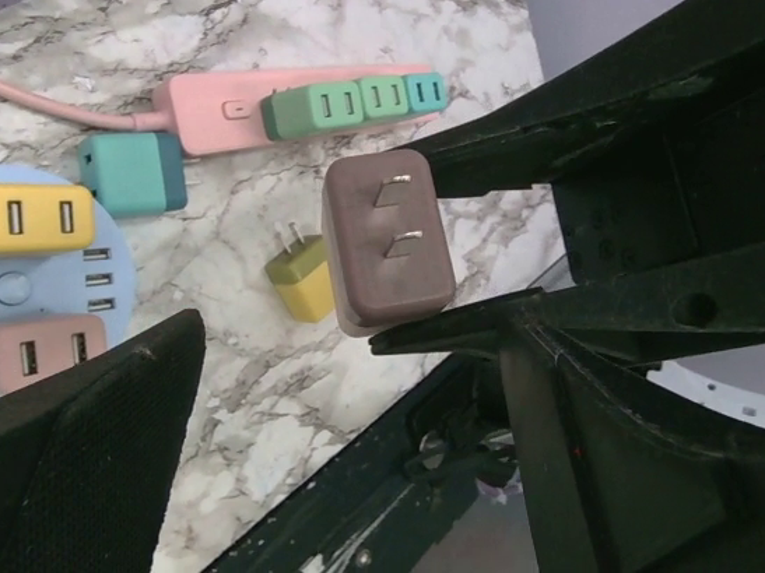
If a rail moved the gripper sideways until it reached the teal plug at 129,161, would it carry the gripper right or left in the camera image?
left
Which side of the yellow plug at 18,220, right or left, should a spoon go if it must sit between the yellow plug at 18,220 and the pink adapter at 207,101 in the picture?
right
In the camera's image, would moving the yellow plug at 18,220 straight to the left head it toward the pink adapter at 207,101?
no
Which border of the image, right or left, is farther from the teal plug at 129,161?
right
If a photographer sorted just the yellow plug at 18,220 and the pink adapter at 207,101 into near and far layers, would the pink adapter at 207,101 go in the background or the foreground?
the background
